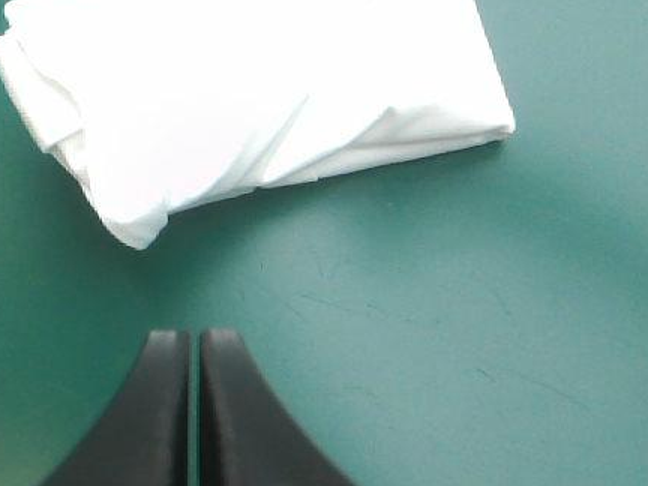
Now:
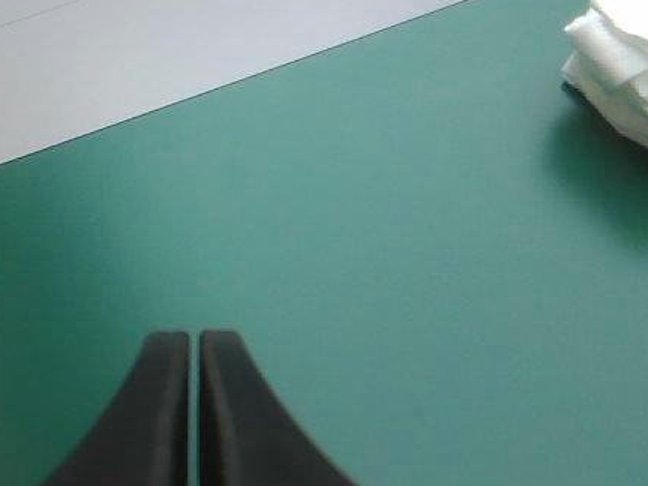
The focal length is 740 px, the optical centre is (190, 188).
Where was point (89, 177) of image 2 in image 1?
out of view
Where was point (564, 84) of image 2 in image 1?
out of view
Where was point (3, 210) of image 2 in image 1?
out of view
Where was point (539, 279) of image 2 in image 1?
out of view
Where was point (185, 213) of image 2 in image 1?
out of view
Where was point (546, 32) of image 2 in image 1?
out of view
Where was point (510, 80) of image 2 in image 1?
out of view
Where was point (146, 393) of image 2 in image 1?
on the gripper
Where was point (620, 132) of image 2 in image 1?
out of view
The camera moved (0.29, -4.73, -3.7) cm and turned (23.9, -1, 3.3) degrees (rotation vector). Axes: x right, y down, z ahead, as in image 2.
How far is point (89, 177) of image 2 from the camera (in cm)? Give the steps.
Same point in image 1: out of view, so can't triangulate
Estimated depth: about 67.4 cm
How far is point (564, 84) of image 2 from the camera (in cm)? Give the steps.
Same point in image 1: out of view, so can't triangulate
Estimated depth: about 63.7 cm
